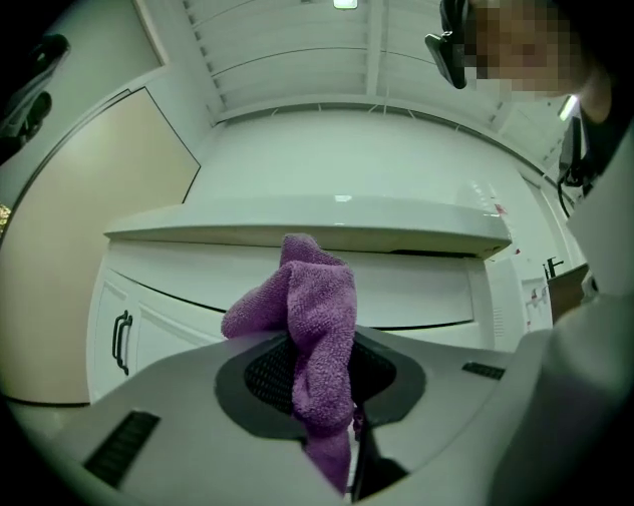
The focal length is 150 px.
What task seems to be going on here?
Someone seems to be using a gripper to handle a cloth, perhaps to wipe down the white furniture.
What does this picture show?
A wide-angle view from a gripper shows a fuzzy purple cloth in front of white furniture with dark handles, with a person partly visible at the upper right under a white ceiling.
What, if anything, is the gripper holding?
The gripper is holding a bunched purple cloth.
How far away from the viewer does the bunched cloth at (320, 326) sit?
approximately 72 millimetres
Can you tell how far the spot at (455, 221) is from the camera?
approximately 143 millimetres
